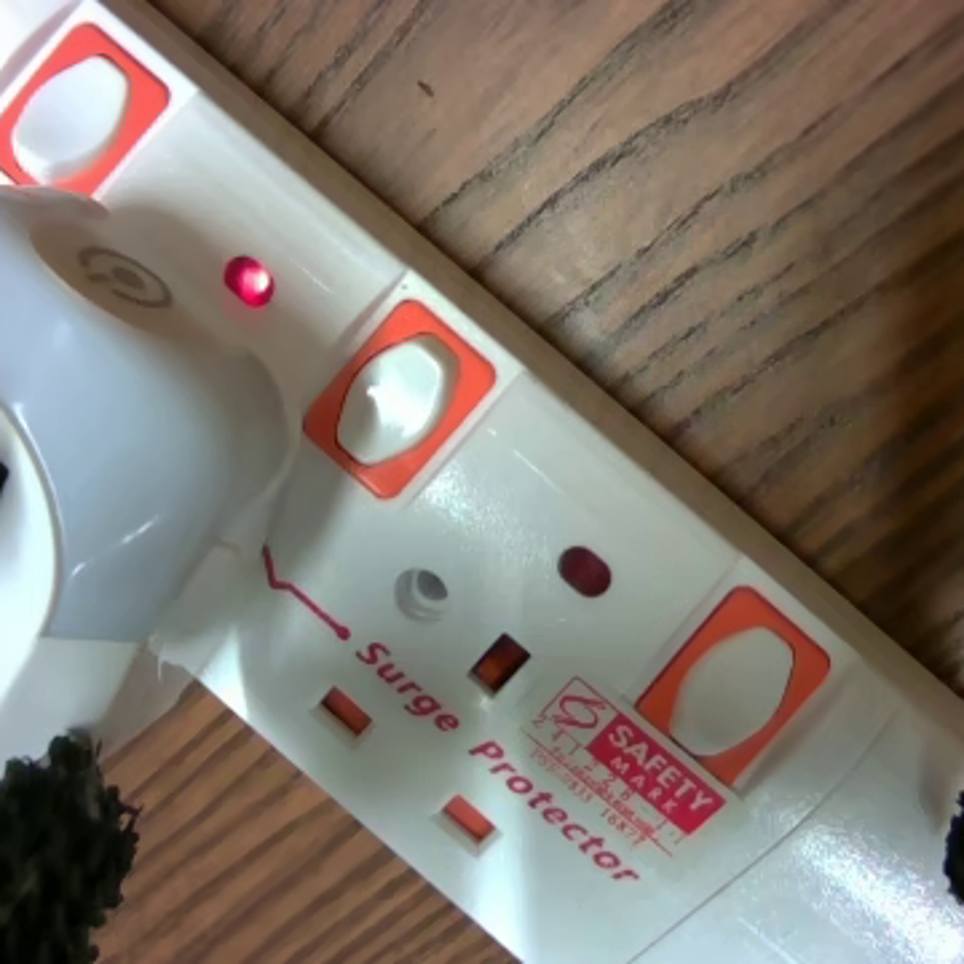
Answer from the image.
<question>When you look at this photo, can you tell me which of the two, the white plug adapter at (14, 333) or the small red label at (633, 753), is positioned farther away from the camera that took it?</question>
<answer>The small red label is the farther one.</answer>
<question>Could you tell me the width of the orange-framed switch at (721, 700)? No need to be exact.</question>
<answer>It's about 2 centimetres across.</answer>
